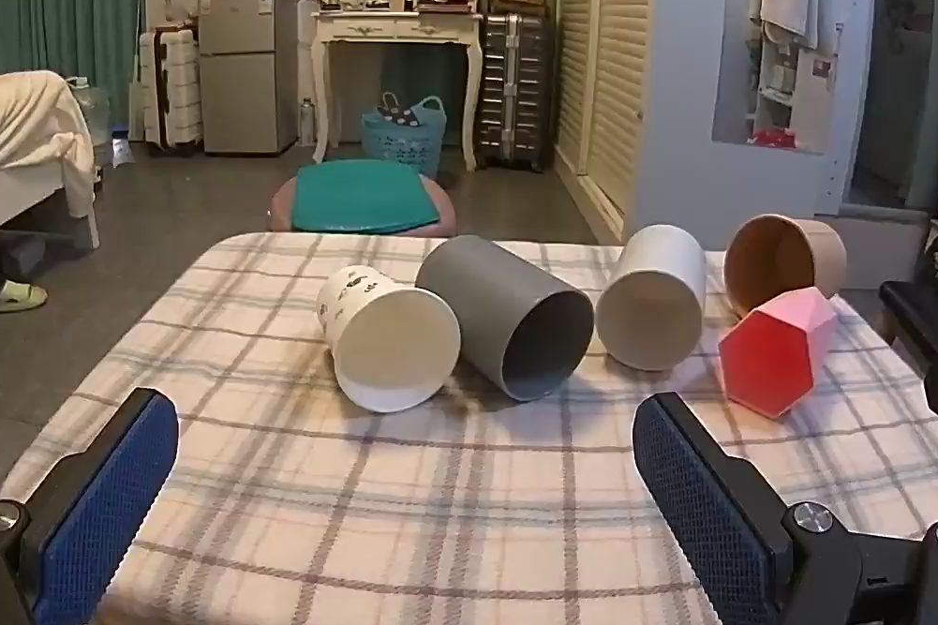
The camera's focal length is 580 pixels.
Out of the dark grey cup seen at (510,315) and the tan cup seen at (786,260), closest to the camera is the dark grey cup.
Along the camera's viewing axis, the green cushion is 0.775m out.
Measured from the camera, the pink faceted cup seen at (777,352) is 0.277m away.
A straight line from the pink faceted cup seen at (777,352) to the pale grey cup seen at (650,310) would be 0.085m long.
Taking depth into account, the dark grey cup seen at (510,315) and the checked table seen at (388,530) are 0.126m apart.
